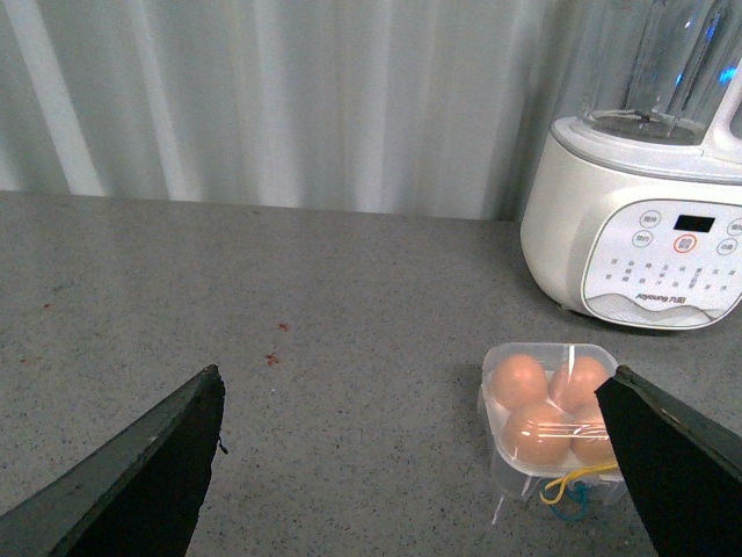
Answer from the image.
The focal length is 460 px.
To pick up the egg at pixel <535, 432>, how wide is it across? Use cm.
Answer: Around 4.0 cm across.
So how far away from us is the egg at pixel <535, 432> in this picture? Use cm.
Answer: 29.2 cm.
